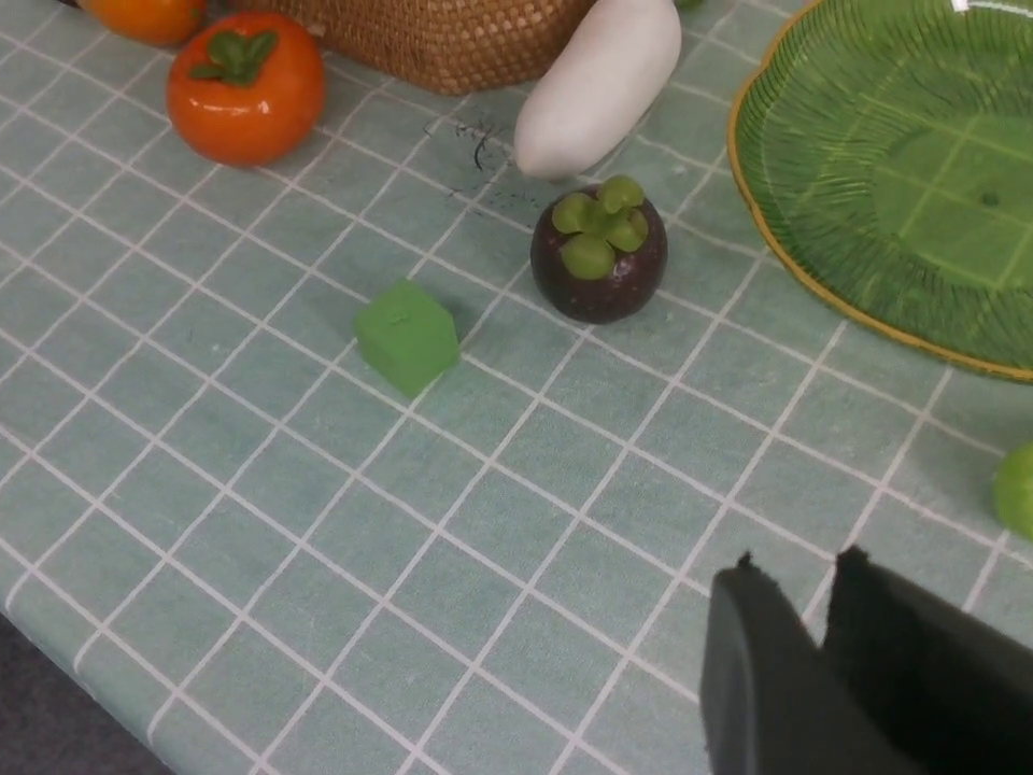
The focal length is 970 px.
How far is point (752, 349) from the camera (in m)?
0.450
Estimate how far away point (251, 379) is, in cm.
48.4
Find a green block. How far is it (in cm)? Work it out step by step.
Pixel: (402, 326)
Endpoints: (373, 299), (440, 372)
Size in the image = √((440 − 373)² + (372 − 299)²) = 99 px
Physical size ≈ 4.6 cm
Depth = focal length × physical size ÷ size in the image = 970 × 4.6 ÷ 99 = 45.1 cm
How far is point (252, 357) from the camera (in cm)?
49.0
